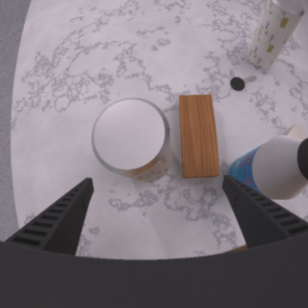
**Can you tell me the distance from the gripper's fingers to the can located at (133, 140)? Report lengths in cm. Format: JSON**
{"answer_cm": 4.0}

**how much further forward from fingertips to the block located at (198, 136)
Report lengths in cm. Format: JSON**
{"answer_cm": 10.8}

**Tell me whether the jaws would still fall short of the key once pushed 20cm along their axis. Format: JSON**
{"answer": false}

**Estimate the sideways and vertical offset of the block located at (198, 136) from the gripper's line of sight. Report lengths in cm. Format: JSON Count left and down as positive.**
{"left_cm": -5.7, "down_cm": -0.1}

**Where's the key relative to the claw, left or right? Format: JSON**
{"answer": "right"}

